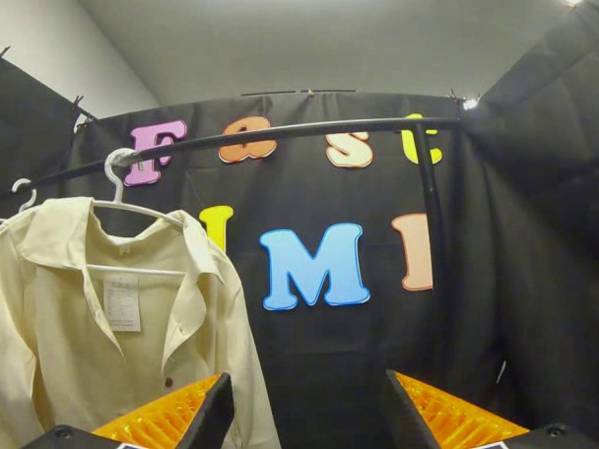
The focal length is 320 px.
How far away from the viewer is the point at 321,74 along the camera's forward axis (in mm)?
2393

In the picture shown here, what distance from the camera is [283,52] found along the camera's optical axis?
6.980 ft

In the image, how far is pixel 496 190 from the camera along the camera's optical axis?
2.950 ft

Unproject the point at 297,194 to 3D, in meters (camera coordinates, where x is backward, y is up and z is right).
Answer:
(-1.060, 0.116, -0.009)

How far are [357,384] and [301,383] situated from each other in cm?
16.5

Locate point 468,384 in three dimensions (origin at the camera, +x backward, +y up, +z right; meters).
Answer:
(-0.797, -0.588, 0.555)

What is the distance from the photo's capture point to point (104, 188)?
105.7 cm

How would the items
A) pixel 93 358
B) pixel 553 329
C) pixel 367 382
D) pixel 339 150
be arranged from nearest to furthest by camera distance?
pixel 93 358 < pixel 553 329 < pixel 367 382 < pixel 339 150

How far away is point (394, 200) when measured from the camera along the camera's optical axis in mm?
1028

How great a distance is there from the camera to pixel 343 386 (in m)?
0.808

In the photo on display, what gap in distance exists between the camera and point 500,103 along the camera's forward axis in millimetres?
840

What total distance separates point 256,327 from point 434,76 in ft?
8.535

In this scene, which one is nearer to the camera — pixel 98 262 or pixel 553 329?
pixel 98 262

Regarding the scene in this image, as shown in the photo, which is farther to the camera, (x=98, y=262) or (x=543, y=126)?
(x=543, y=126)

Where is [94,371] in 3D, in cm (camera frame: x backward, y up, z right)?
(-29.0, -20.2, -26.1)

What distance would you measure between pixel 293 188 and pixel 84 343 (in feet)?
2.839

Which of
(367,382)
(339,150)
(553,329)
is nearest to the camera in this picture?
(553,329)

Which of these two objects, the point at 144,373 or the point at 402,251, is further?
the point at 402,251

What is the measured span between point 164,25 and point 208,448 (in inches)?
99.99

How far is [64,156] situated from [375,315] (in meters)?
1.432

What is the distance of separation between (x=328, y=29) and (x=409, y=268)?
6.567ft

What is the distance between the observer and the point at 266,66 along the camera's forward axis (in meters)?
2.289

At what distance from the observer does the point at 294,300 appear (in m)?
0.925
